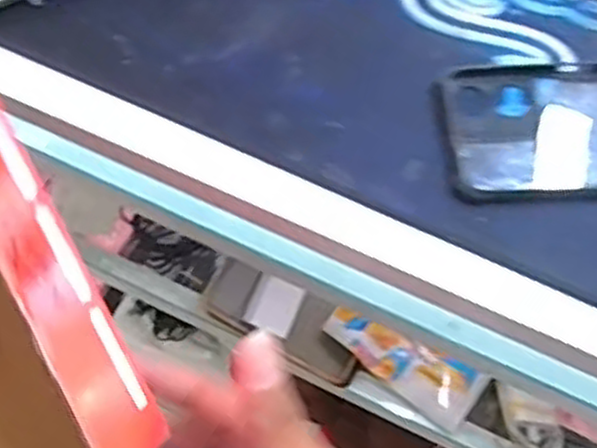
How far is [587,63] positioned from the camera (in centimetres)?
46.1

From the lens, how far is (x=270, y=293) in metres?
0.854

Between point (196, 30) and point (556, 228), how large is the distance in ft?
0.723

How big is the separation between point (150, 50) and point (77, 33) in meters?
0.043

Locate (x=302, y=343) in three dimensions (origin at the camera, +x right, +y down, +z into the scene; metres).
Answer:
(0.000, 0.124, 0.842)

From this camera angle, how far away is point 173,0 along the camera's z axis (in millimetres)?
452

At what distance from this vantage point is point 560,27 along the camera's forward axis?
471 millimetres

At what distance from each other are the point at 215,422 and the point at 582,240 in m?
0.207

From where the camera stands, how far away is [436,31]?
46.3cm

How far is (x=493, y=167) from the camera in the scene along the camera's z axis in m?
0.427

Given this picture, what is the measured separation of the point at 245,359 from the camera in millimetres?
307

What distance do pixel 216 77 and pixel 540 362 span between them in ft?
1.079

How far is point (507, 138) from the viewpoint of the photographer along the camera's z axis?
43.9 cm

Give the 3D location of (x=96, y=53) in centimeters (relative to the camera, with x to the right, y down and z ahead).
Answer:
(-11.5, -9.7, 43.1)

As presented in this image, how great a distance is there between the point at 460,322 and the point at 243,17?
0.287 metres

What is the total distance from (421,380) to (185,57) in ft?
1.674

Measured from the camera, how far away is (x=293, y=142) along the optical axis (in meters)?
0.424

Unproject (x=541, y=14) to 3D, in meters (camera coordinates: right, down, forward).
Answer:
(0.137, -0.122, 0.475)
